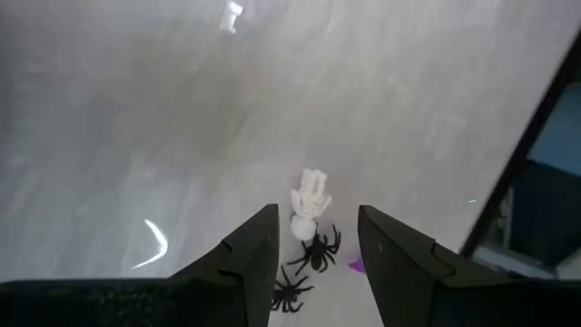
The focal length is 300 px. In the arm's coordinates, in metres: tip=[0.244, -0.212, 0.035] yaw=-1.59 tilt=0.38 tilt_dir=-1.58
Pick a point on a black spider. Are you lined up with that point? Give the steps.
Black spider: pixel (320, 251)
Spot straight below the gripper: (284, 180)
Gap right in the image ~ 0.020 m
Gap up in the image ~ -0.046 m
Image right, in the arm's axes = (cos(yaw), sin(yaw)) = (cos(-1.59), sin(-1.59)) = (-0.019, -1.000)
Image up, in the arm's axes = (-sin(yaw), cos(yaw)) = (1.000, -0.019)
Move = gap right * image right + gap up * image up = 0.020 * (-0.019, -1.000) + (-0.046) * (1.000, -0.019) = (-0.046, -0.019) m
New position = tip + move = (0.244, -0.212) + (-0.046, -0.019) = (0.198, -0.231) m
Distance to move = sqrt((-0.046)**2 + (-0.019)**2) = 0.050 m
Lined up (within 0.02 m)? 0.050 >= 0.02, so no
